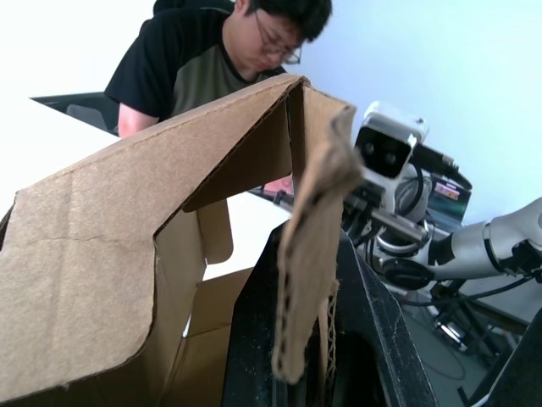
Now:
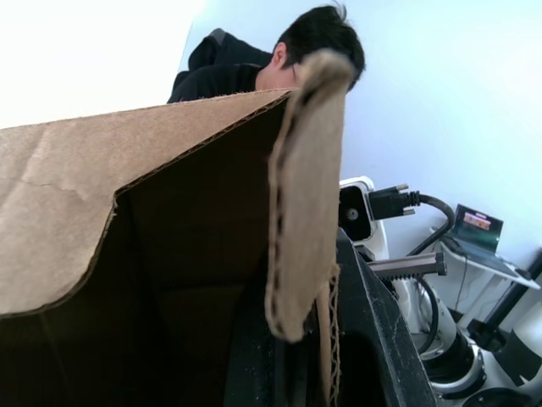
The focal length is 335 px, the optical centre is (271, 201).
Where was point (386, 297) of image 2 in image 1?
on the gripper
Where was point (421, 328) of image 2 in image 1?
hidden
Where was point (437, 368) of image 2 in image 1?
hidden
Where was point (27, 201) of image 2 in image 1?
moved
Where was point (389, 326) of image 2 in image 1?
on the gripper
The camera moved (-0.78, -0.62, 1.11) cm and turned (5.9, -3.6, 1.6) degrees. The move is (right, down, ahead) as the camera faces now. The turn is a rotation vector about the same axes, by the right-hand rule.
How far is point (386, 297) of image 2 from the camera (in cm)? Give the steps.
In image 1: it moves with the camera, so can't triangulate
Estimated depth ≈ 7.1 cm
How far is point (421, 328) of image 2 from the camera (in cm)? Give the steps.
In image 1: hidden, so can't triangulate
Estimated depth ≈ 28.8 cm
